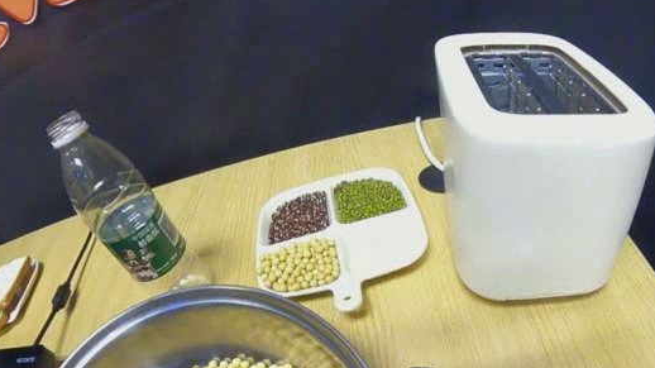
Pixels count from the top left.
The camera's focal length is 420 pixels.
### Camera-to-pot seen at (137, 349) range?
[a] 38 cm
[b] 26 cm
b

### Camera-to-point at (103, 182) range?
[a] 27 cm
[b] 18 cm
a

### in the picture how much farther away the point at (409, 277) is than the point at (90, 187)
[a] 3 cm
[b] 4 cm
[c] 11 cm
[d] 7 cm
b

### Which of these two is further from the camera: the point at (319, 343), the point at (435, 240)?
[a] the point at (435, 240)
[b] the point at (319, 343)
a

